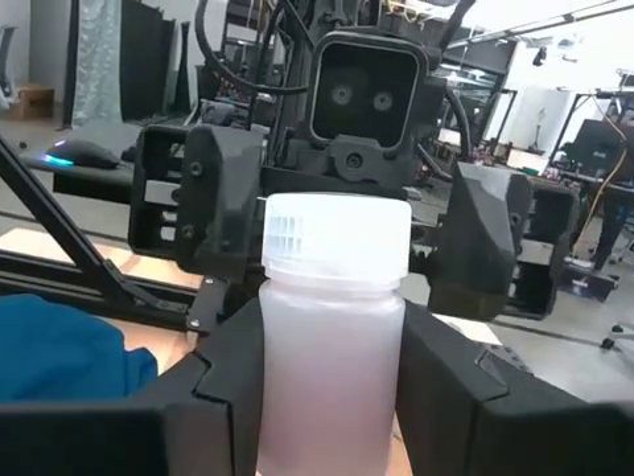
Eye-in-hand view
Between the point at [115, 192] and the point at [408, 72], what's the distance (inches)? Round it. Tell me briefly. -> Somewhere around 28 in.
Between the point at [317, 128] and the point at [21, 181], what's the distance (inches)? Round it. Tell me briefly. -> Somewhere around 15 in.
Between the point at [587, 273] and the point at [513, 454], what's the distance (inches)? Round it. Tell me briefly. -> Somewhere around 171 in.
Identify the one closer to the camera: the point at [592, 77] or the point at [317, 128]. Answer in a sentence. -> The point at [317, 128] is closer to the camera.
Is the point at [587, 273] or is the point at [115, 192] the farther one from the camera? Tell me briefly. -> The point at [587, 273].
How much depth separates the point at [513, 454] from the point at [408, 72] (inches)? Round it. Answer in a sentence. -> It's 5 in deeper.
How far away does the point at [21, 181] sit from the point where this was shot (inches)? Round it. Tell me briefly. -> 16 in or so.
